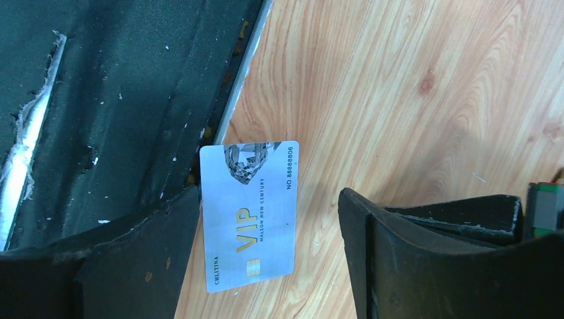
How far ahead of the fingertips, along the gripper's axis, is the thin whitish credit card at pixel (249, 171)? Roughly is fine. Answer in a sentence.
Measured along the approach axis, the fingertips are short of the thin whitish credit card at pixel (249, 171) by 0.01 metres.
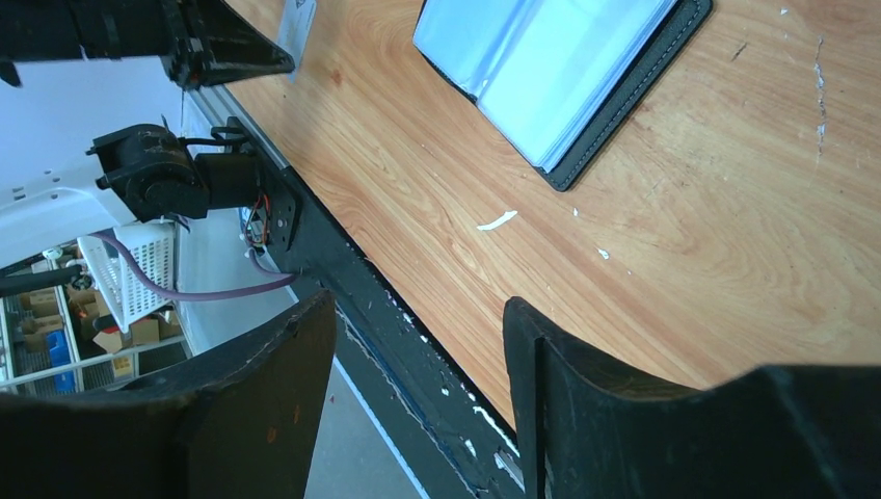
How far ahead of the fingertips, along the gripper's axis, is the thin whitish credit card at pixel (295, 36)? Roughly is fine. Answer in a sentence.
Measured along the approach axis, the fingertips are short of the thin whitish credit card at pixel (295, 36) by 0.35 metres.
